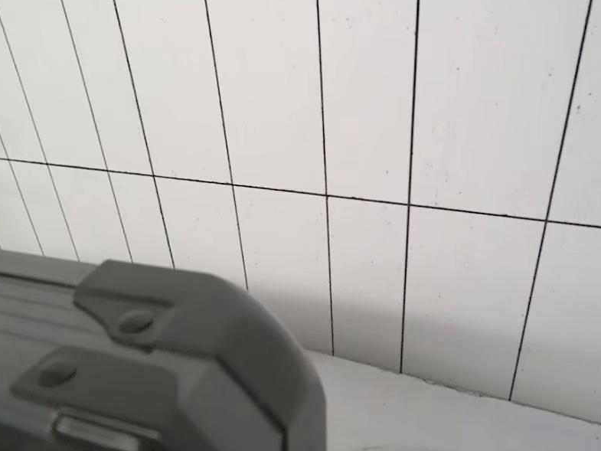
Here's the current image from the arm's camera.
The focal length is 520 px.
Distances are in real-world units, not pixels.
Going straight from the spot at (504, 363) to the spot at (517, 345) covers 0.017 meters.
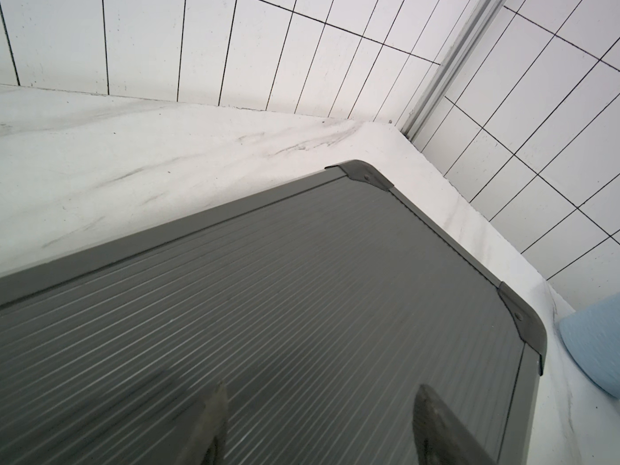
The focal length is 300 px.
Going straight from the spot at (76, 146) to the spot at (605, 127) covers 0.714 meters.
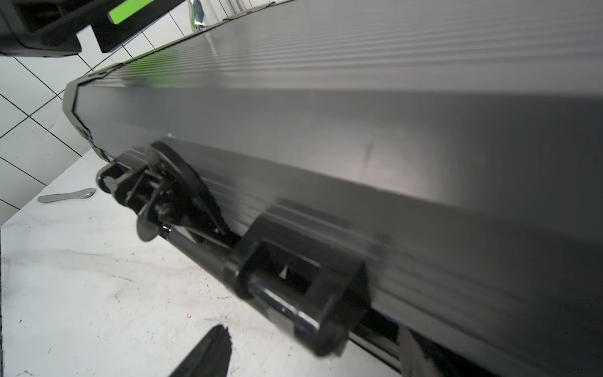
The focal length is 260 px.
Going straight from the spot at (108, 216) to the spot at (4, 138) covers 0.343 meters.
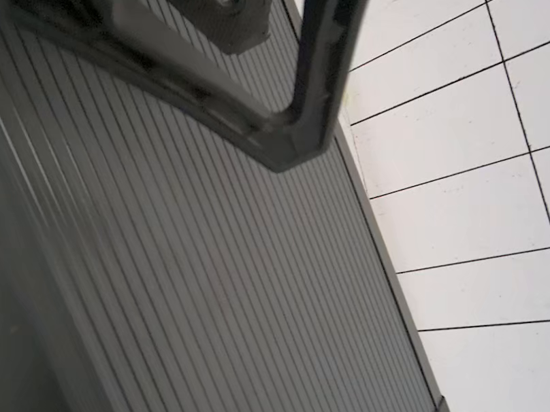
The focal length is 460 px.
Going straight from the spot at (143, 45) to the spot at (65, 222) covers 0.041 meters.
